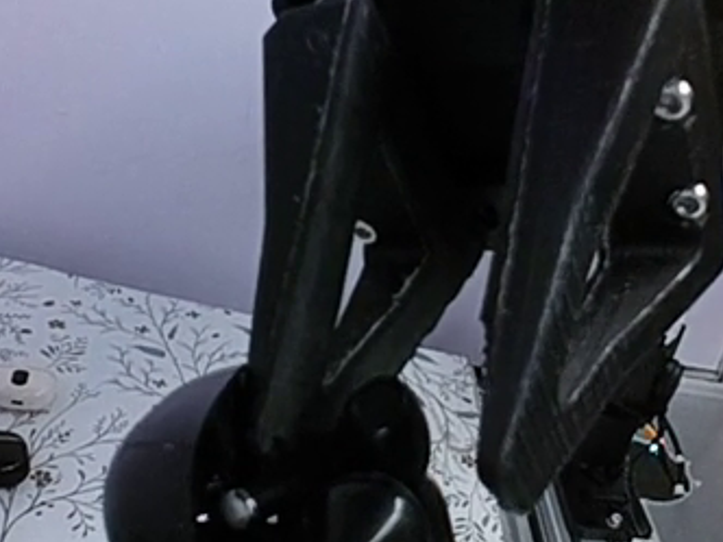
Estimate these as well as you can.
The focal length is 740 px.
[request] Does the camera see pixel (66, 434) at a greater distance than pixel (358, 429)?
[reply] Yes
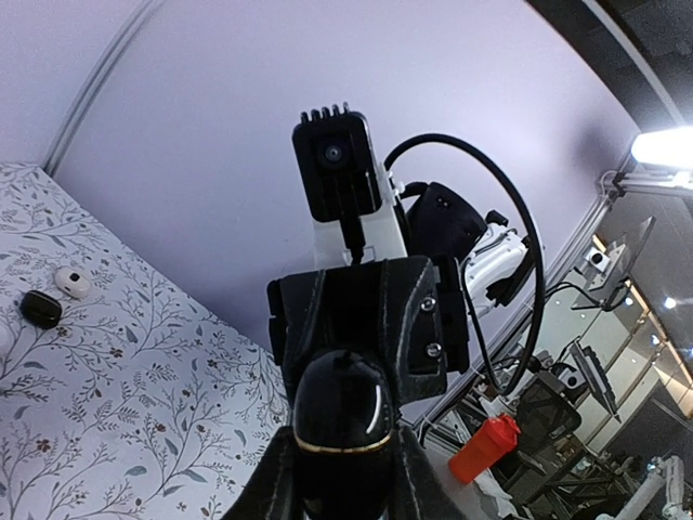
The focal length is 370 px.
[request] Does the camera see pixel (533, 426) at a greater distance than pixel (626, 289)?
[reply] Yes
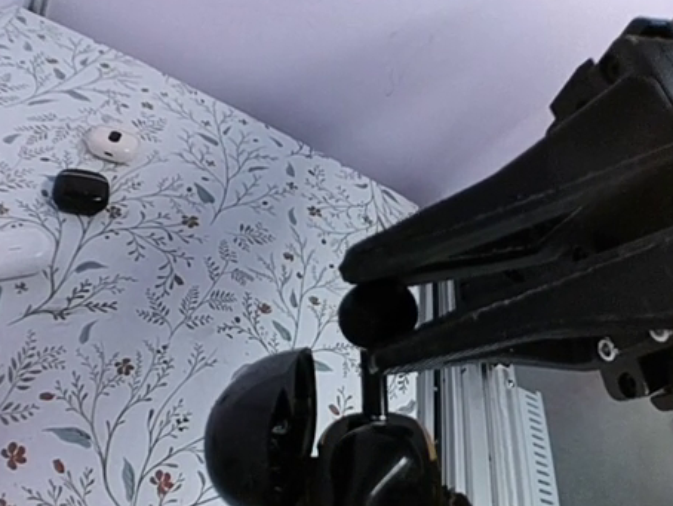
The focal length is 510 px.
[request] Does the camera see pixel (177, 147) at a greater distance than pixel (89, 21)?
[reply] No
